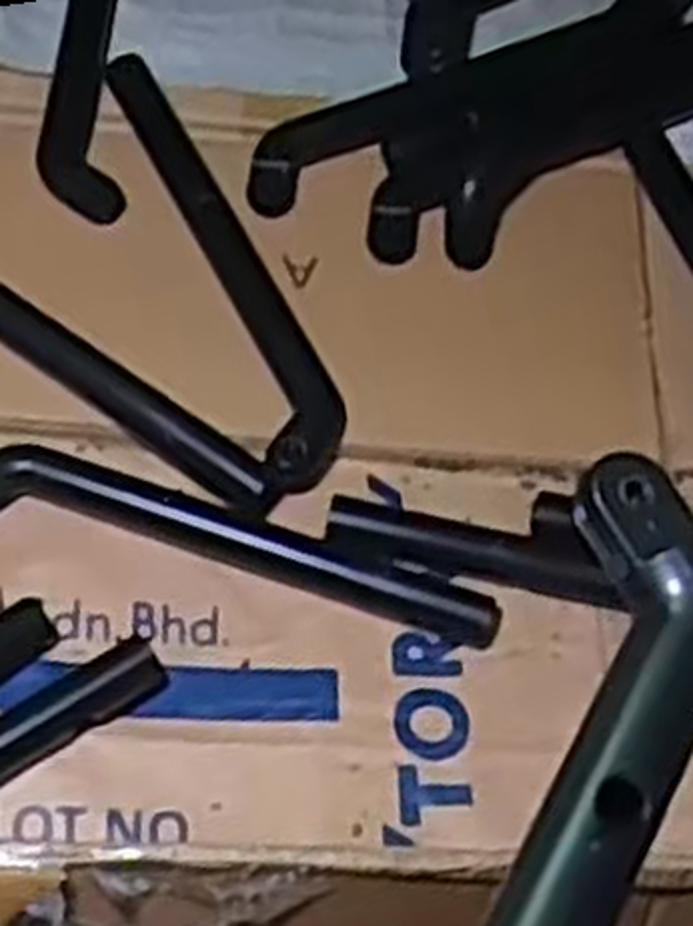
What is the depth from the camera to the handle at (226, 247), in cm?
76.5
